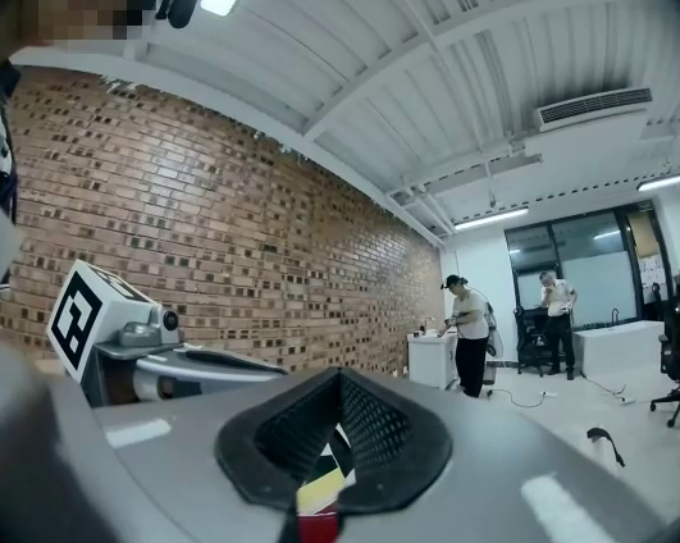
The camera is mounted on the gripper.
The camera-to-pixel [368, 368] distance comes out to 1.7 m.
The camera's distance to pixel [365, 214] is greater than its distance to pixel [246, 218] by 0.9 m.
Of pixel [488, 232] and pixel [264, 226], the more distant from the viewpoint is pixel [488, 232].
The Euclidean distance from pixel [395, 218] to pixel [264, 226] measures 1.9 m.
